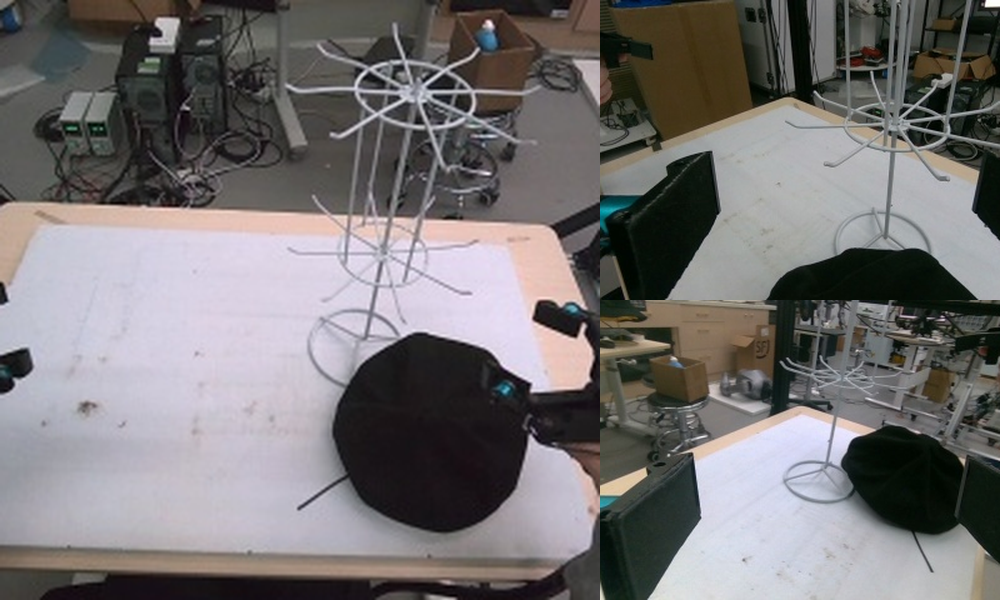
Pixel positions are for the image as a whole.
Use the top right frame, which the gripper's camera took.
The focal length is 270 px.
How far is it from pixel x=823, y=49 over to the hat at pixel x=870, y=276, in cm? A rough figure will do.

Approximately 263 cm.

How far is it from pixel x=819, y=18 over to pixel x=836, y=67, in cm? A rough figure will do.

Approximately 58 cm.

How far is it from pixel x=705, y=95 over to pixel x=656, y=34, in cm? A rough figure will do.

Approximately 48 cm.

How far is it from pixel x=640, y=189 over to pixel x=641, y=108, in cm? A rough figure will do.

Approximately 221 cm.

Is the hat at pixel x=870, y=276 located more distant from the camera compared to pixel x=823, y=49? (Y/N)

N

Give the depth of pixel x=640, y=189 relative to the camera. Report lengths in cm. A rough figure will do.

Pixel x=640, y=189 sits about 55 cm away.

